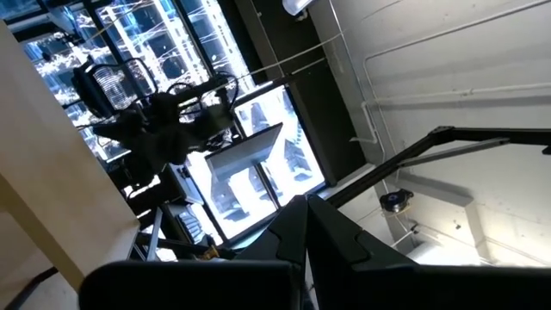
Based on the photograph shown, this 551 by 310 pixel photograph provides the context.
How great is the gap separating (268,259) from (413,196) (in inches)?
153.62

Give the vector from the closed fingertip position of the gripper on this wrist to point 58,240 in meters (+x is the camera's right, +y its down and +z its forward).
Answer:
(-0.175, 0.043, 0.097)

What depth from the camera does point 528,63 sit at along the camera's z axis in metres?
1.90

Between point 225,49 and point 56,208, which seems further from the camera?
point 225,49

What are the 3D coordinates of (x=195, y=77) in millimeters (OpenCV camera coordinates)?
(-990, -976, 3356)

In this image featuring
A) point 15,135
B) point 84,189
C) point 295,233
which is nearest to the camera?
point 295,233

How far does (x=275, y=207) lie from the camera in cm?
376.4

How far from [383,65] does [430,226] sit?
207.7 cm

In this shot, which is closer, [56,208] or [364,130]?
[56,208]

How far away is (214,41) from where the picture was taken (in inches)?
131.70

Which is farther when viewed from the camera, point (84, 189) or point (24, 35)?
point (24, 35)

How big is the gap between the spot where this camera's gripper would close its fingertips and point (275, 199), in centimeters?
365.4

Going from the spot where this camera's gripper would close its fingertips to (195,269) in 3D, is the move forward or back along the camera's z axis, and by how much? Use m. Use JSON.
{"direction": "back", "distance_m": 0.075}

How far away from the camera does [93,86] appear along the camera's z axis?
2.78 metres

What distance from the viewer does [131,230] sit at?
36.5cm

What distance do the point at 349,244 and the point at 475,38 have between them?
2681 mm

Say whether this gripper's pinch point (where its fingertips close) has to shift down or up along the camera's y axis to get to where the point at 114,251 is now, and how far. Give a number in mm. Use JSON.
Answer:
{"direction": "down", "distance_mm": 77}

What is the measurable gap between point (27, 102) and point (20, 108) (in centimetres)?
2.6

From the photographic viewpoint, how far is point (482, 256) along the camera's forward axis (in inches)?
118.45

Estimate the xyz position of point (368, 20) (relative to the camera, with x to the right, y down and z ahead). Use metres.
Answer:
(0.937, -1.418, 2.852)

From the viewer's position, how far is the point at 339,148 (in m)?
3.87

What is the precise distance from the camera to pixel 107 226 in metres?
0.30

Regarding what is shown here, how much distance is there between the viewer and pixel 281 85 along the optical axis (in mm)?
3491

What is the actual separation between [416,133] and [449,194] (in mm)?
800

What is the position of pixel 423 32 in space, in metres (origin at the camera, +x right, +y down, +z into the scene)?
(1.272, -1.101, 2.420)

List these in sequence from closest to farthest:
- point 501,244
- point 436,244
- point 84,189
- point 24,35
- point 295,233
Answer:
point 295,233, point 84,189, point 24,35, point 501,244, point 436,244

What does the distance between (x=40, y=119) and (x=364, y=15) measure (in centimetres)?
317.3
